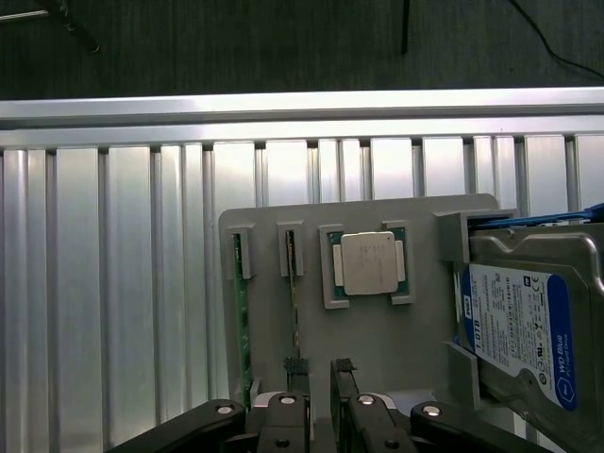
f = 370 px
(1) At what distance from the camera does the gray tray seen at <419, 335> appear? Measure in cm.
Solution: 27.1 cm.
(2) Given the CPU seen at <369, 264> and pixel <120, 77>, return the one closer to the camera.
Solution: The CPU seen at <369, 264>.
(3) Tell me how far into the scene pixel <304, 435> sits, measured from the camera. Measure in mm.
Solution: 88 mm.
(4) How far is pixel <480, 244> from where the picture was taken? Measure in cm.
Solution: 22.4 cm.
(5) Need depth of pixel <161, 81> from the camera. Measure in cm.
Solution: 112.5 cm.
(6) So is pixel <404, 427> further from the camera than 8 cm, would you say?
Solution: Yes.
